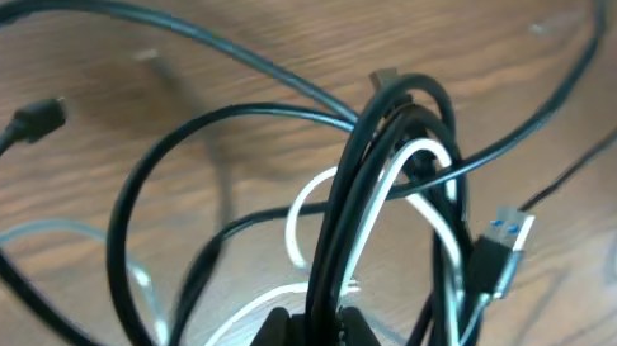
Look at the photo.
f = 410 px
From this vantage point, how far off is the surface at (273,233)?
Options: 31.8 cm | 19.6 cm
31.8 cm
What distance separates the surface at (158,99) from the camera?
Options: 57.7 cm | 31.0 cm | 16.7 cm | 9.0 cm
31.0 cm
Compare the depth of the surface at (574,118) and the surface at (297,43); which is closer to the camera?
Options: the surface at (574,118) | the surface at (297,43)
the surface at (297,43)
What's the camera's distance to the surface at (304,173)?
Options: 33.2 cm | 50.9 cm | 78.1 cm
33.2 cm
